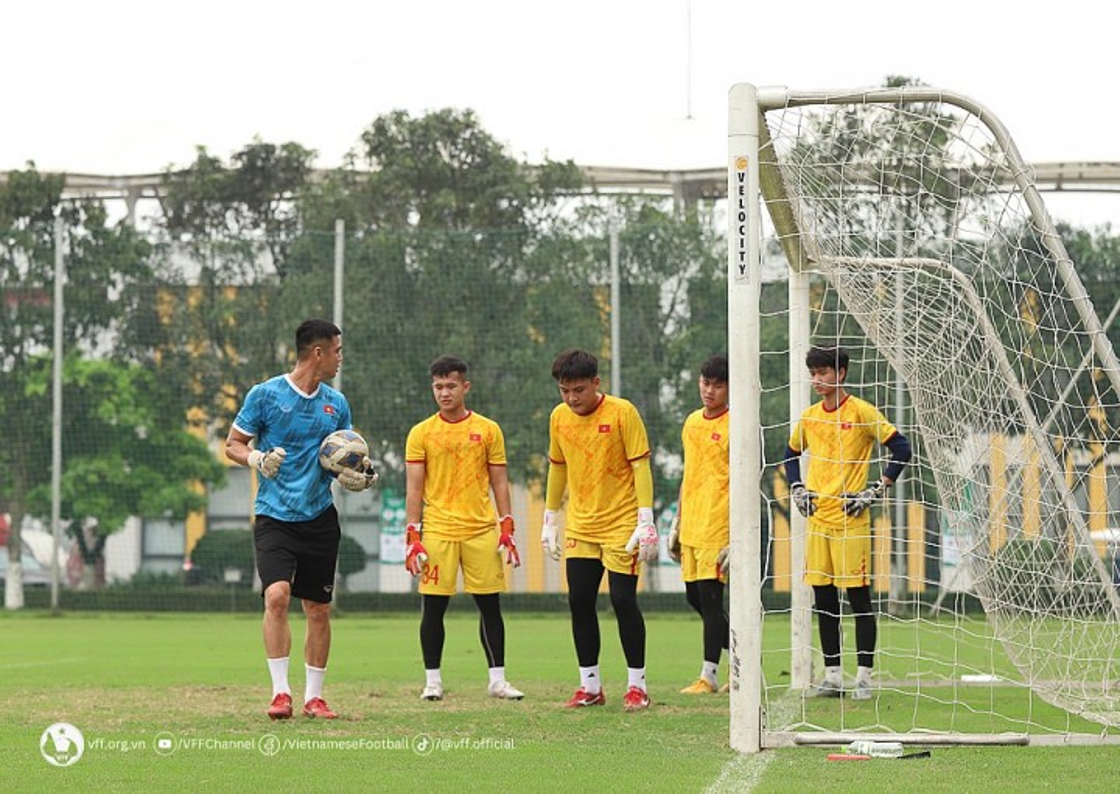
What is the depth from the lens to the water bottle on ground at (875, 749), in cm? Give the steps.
Edge pixels: (847, 748), (904, 751)
Real size across the line of sight: about 24.1 cm
Size in pixels = sqrt((904 - 847)^2 + (751 - 748)^2) = 57 px
Focal length: about 3400 px
Distance from the camera = focal length * real size / size in pixels = 3400 * 24.1 / 57 = 1437.5 cm
